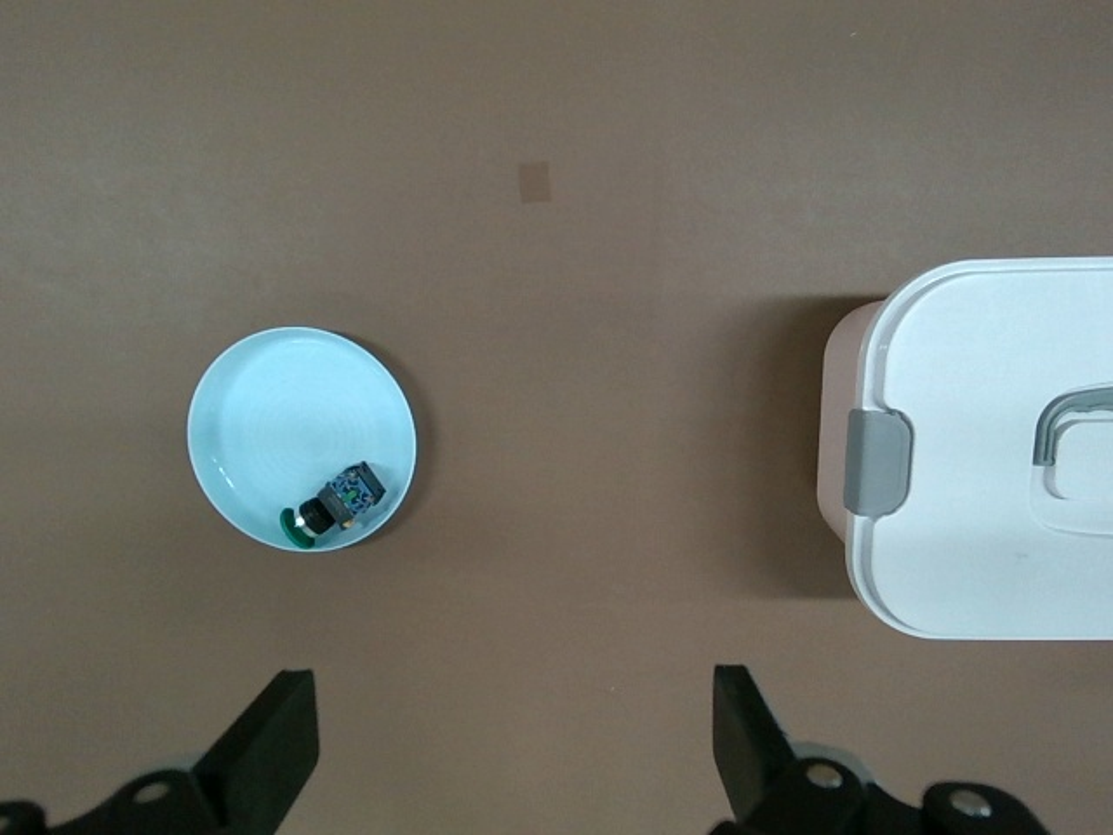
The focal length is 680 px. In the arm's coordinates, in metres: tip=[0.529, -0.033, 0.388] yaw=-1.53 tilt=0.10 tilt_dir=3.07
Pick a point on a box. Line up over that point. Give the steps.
Box: pixel (992, 453)
Going straight down, the gripper lands at: (554, 412)
Offset right in the picture ≈ 0.267 m
Offset up in the picture ≈ -0.005 m
Picture right, in the arm's axes = (cos(yaw), sin(yaw)) = (cos(-1.53), sin(-1.53)) = (0.041, -0.999)
Picture up, in the arm's axes = (-sin(yaw), cos(yaw)) = (0.999, 0.041)
Move = offset right × picture right + offset up × picture up = 0.267 × (0.041, -0.999) + (-0.005) × (0.999, 0.041) = (0.006, -0.267) m
New position = tip + move = (0.529, -0.033) + (0.006, -0.267) = (0.535, -0.300) m
Distance to move = √(0.006² + (-0.267)²) = 0.267 m
Lined up before the move (within 0.02 m)? 0.267 ≥ 0.02, so no
